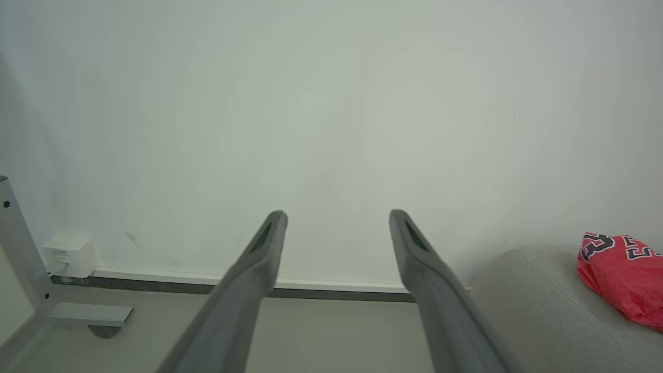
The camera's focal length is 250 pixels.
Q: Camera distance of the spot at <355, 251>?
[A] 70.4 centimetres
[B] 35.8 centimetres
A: [A]
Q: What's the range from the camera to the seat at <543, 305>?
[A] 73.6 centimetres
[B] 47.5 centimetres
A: [B]
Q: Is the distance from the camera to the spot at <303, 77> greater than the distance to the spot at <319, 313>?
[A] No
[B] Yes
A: [A]
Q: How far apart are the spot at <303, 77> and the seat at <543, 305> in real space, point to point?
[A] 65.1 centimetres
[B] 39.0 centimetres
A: [A]
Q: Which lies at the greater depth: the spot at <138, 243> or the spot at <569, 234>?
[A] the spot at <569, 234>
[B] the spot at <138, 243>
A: [A]
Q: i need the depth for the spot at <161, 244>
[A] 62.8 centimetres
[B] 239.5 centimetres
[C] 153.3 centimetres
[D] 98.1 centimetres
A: [A]
